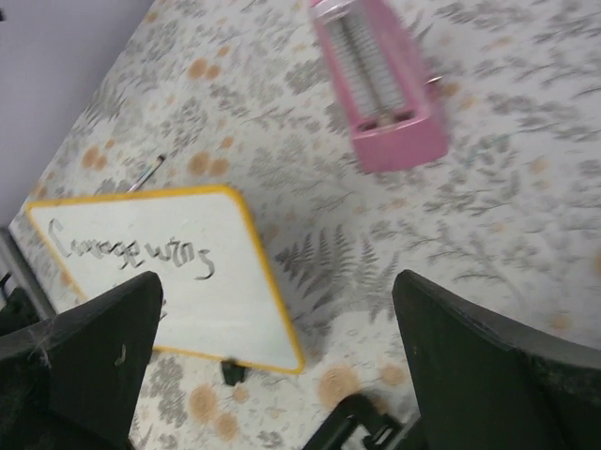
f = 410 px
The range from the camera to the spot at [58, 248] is 45.6 centimeters.
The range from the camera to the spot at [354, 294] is 42.4 centimeters.
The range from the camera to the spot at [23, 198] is 83.6 centimeters.
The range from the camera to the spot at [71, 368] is 8.3 centimeters.
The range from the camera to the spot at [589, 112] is 37.7 centimeters.
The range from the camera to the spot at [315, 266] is 45.3 centimeters.
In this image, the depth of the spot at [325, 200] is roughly 47.4 centimeters.
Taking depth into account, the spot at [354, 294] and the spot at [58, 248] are 34.2 centimeters apart.
